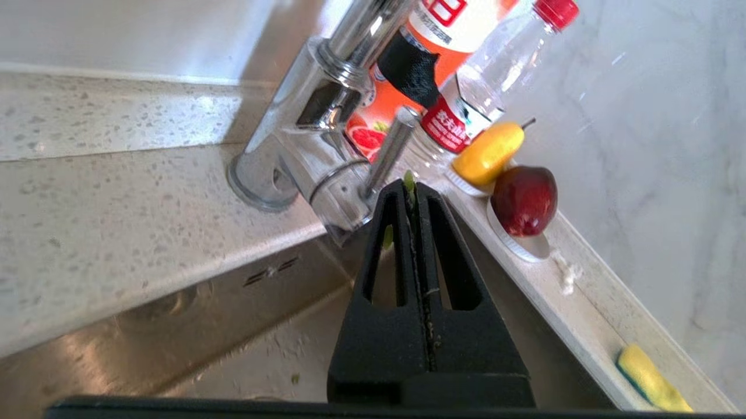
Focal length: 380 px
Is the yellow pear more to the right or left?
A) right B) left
A
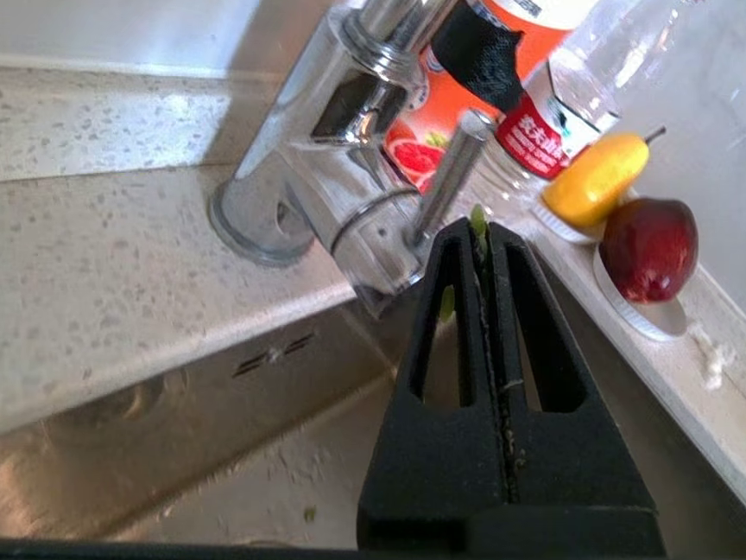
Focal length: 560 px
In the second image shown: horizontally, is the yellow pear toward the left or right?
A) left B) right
B
